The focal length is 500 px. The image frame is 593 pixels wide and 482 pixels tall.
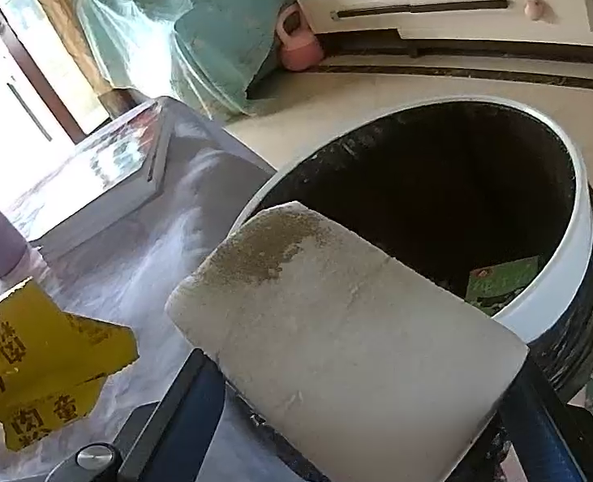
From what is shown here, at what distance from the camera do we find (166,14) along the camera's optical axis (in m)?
1.590

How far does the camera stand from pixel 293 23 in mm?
1717

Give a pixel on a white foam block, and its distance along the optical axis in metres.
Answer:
(348, 360), 0.090 metres

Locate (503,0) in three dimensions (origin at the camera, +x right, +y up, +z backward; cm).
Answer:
(49.9, 59.8, -106.1)

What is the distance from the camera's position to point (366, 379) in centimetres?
8.7

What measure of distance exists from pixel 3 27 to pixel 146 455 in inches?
99.61

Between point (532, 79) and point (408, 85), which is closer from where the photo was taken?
point (532, 79)

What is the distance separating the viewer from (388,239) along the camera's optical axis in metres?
0.316

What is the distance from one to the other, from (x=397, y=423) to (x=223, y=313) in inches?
1.68

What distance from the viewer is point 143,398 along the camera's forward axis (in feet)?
0.810

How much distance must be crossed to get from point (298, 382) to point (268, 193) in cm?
20.7

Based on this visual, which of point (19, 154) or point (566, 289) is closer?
point (566, 289)

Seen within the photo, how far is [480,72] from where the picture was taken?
122.8 centimetres

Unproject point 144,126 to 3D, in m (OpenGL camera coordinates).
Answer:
(-0.166, 0.122, -0.516)

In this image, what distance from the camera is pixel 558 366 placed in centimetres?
17.6

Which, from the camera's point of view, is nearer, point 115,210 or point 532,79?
point 115,210

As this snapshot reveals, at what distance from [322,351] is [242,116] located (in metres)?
1.710

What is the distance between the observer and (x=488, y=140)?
10.43 inches
